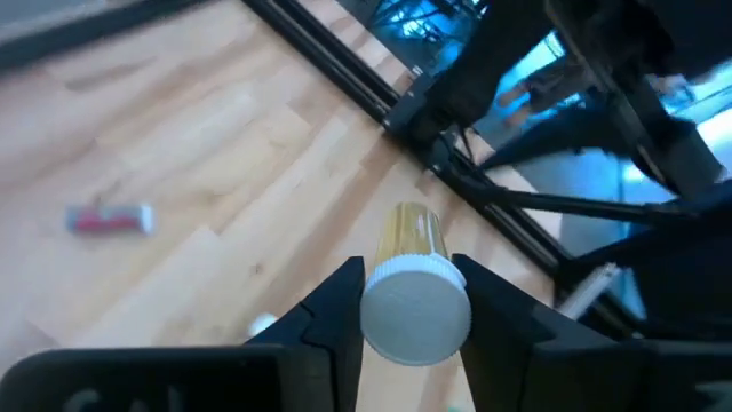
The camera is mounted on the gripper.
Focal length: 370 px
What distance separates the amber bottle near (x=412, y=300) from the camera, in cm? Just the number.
8.4
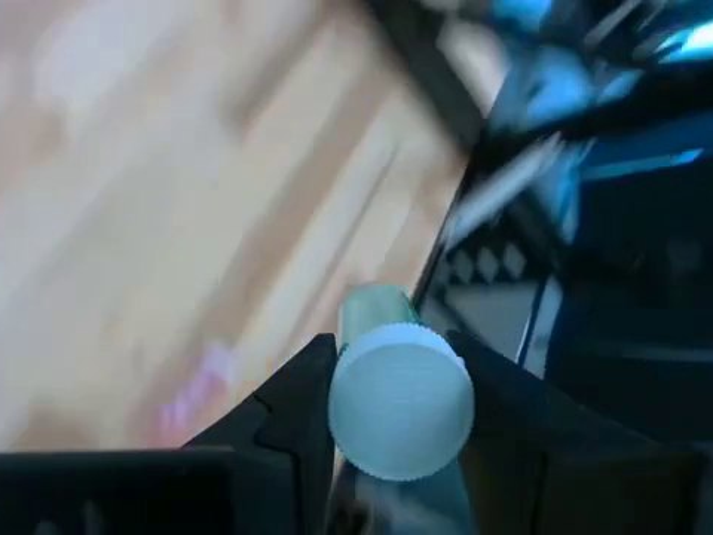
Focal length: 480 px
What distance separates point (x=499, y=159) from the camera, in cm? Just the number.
55.9
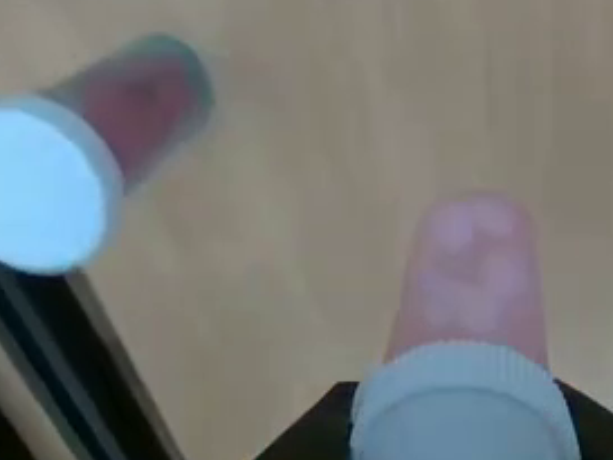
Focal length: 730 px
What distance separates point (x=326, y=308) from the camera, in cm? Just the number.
18.6
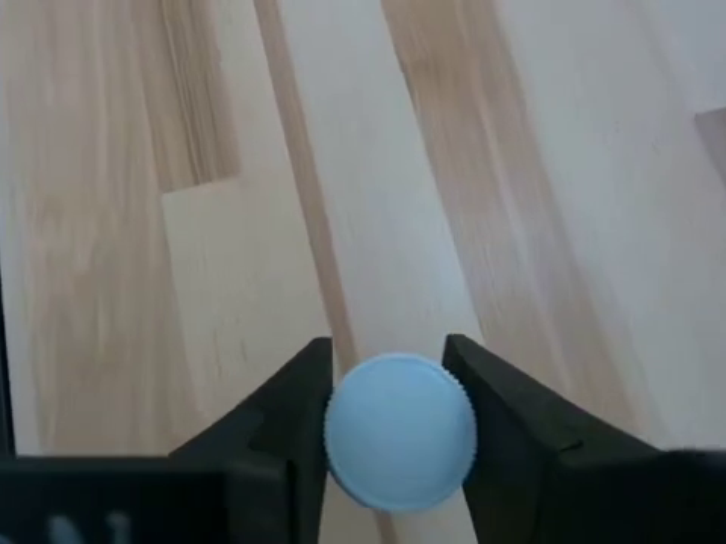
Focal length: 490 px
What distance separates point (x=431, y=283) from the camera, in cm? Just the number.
15.5
